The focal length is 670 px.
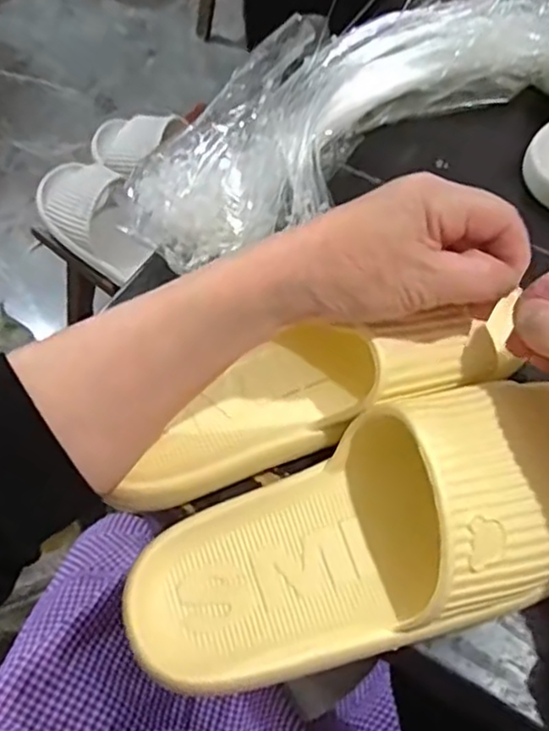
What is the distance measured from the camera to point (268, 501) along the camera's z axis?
333mm

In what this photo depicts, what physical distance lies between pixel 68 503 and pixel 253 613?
0.10 metres

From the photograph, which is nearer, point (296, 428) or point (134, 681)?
point (296, 428)

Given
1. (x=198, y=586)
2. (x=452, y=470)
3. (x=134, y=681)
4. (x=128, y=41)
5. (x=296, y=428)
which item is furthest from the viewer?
(x=128, y=41)

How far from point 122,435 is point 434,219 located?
165 millimetres

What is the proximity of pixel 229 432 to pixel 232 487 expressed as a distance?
0.03 m

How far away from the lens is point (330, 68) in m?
0.48

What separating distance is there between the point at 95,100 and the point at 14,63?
15.37 inches

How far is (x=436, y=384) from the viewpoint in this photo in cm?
33.0

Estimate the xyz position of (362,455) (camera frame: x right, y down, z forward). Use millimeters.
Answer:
(45, 47, 345)

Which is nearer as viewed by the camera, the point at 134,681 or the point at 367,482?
the point at 367,482

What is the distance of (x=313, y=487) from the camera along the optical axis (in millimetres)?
337

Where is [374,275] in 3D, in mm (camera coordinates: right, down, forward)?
(43, -38, 286)

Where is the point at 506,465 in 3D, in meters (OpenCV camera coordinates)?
(0.105, 0.045, 0.300)

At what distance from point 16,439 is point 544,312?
9.10 inches

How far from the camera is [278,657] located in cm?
30.2

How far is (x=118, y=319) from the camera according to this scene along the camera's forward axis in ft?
0.96

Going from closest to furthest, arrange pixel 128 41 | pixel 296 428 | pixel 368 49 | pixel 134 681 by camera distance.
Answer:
pixel 296 428, pixel 368 49, pixel 134 681, pixel 128 41

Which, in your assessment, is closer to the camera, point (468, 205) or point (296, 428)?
point (468, 205)

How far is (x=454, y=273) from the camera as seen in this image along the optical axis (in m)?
0.29

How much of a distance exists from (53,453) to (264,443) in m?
0.11

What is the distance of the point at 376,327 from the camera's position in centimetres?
32.3

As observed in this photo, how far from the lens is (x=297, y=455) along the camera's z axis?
0.35 meters
